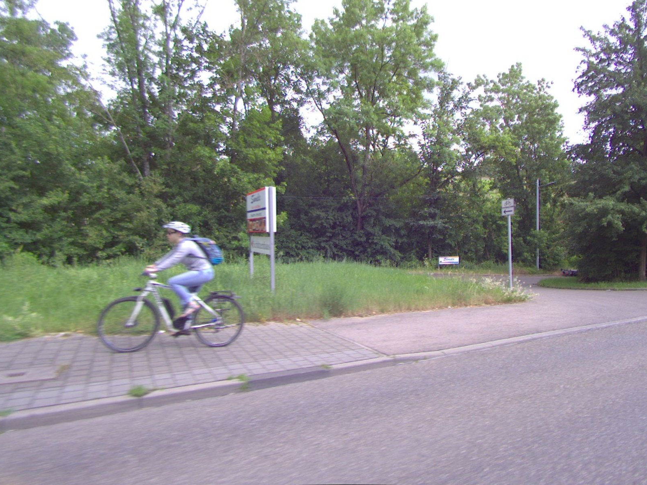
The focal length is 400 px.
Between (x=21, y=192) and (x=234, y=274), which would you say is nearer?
(x=234, y=274)

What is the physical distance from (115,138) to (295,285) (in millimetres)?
16985

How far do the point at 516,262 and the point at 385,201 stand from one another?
13316 millimetres

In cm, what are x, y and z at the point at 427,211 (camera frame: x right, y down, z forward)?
(977, -277, 3662)

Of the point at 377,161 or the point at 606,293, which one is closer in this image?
the point at 606,293

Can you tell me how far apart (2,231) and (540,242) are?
38.4 m

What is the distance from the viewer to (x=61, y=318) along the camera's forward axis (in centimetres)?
655

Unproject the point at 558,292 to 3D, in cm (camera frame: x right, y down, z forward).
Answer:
(781, 160, 1271)

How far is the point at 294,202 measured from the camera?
38.7 m

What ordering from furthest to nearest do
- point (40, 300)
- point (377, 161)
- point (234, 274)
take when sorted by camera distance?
point (377, 161)
point (40, 300)
point (234, 274)

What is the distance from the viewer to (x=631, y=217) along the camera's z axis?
18085 millimetres

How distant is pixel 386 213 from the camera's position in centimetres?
3842

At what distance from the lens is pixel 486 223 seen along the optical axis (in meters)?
37.3

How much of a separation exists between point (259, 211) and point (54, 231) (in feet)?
46.9

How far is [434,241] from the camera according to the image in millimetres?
37200

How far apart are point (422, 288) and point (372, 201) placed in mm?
25828

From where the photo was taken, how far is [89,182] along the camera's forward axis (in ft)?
67.5

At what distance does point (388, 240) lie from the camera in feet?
118

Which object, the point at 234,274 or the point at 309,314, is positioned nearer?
the point at 234,274

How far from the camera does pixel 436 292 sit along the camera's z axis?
1015 centimetres

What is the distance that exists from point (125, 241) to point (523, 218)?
34.6 meters

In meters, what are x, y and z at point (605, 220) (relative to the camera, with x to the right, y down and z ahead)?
(12.69, -0.97, 17.08)

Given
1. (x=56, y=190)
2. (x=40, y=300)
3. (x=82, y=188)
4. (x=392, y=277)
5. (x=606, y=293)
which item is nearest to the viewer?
(x=40, y=300)
